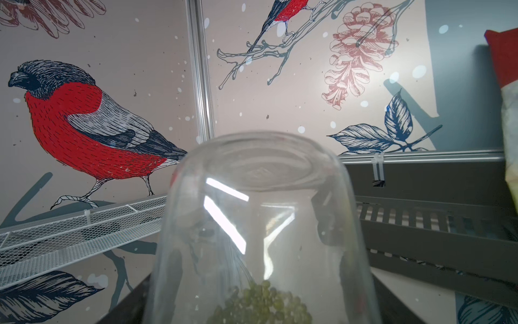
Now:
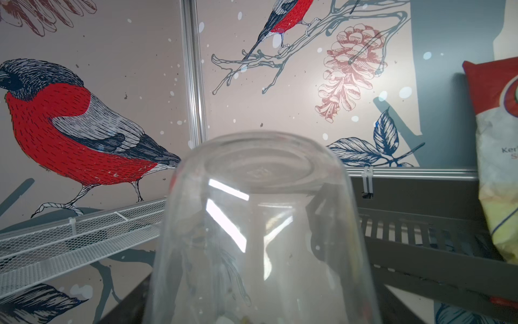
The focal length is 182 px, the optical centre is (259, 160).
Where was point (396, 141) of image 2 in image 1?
[410, 125]
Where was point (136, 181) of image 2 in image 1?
[146, 175]
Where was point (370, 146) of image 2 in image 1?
[381, 132]
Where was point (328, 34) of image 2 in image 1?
[333, 17]
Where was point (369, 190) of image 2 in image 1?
[380, 178]
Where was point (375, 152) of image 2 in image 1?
[387, 138]
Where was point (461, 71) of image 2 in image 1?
[483, 42]
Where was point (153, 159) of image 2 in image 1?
[162, 155]
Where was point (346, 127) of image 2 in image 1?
[355, 114]
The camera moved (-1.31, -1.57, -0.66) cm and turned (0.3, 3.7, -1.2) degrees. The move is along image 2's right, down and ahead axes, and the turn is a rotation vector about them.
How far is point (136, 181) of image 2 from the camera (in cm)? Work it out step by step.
Same point in image 1: (146, 175)
Lens distortion: small
Corrected for the turn = (146, 175) rotated by (-0.3, -3.7, 1.2) degrees = (129, 174)
Shift in x = 129 - 136 = -7 px, too small to triangulate
Depth by eye ≈ 46.8 cm
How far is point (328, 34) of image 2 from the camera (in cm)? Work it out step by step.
Same point in image 1: (333, 17)
Lens distortion: small, but non-square pixels can throw off triangulation
Depth by eye ≈ 37.1 cm
